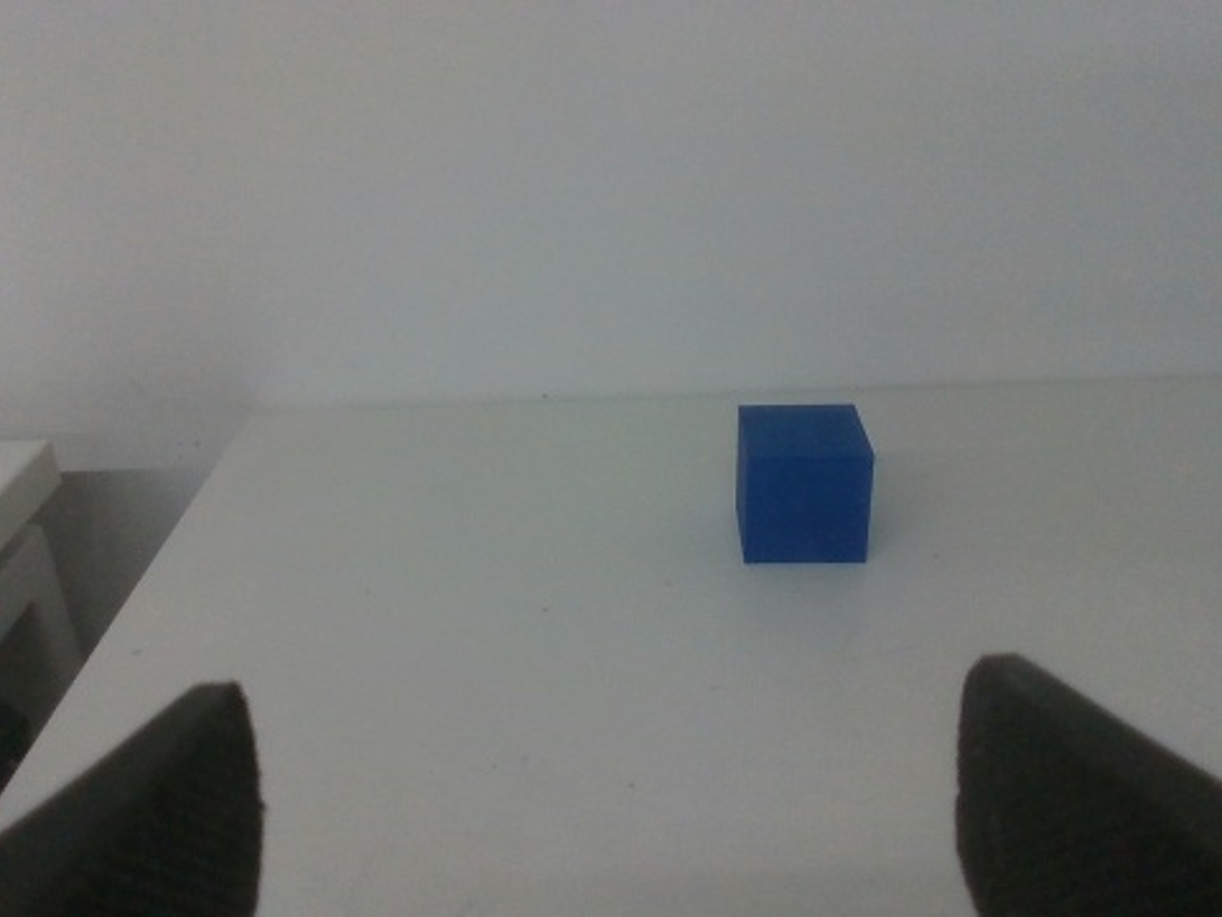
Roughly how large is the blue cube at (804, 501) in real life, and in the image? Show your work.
Real size ≈ 6.8 cm
Edges: (804, 406), (804, 561)
Size in the image = 561 − 406 = 155 px
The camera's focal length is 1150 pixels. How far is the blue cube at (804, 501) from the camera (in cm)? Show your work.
Distance from the camera = focal length × real size ÷ size in the image = 1150 × 6.8 ÷ 155 = 50.5 cm
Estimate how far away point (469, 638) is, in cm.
45.1
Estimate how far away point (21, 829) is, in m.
0.09
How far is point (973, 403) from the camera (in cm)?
61.6
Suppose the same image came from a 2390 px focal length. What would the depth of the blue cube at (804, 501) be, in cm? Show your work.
Distance from the camera = focal length × real size ÷ size in the image = 2390 × 6.8 ÷ 155 = 104.9 cm
